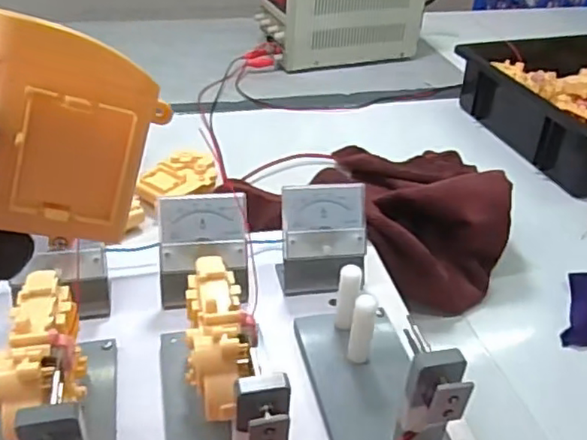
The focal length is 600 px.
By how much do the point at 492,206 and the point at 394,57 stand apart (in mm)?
571

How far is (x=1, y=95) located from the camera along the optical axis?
187 millimetres

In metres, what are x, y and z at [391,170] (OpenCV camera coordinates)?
(0.118, -0.059, 0.720)

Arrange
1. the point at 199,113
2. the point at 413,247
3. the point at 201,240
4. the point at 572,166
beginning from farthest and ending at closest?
the point at 199,113, the point at 572,166, the point at 413,247, the point at 201,240

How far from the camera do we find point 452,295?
54.7cm

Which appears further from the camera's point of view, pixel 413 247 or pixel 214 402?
pixel 413 247

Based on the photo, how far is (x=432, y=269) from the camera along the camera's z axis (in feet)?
1.75

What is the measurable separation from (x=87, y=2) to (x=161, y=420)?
2183 millimetres

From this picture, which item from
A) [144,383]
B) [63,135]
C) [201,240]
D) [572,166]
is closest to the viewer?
[63,135]

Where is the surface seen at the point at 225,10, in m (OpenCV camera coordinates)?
(-0.269, -0.825, 2.390)

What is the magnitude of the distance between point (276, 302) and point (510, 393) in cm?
20.3

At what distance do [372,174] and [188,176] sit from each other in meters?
0.22

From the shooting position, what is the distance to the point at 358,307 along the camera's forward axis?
1.252 feet

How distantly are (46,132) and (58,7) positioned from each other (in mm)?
2281

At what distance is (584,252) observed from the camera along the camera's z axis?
651 mm

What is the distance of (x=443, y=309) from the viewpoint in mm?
550

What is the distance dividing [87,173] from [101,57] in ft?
0.12

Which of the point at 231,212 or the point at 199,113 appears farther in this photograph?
the point at 199,113

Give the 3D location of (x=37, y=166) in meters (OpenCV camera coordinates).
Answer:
(-0.082, -0.017, 0.194)

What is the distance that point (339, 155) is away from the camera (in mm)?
748

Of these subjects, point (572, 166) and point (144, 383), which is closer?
point (144, 383)

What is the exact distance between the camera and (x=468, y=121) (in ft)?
2.91

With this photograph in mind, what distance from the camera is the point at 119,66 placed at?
0.641 feet
